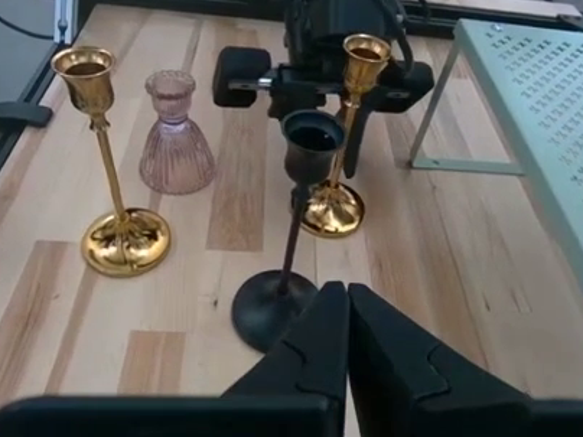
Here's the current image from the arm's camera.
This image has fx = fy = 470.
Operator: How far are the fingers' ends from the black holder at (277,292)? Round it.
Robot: 0.23 m
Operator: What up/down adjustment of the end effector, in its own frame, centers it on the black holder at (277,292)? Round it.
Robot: down by 0.11 m
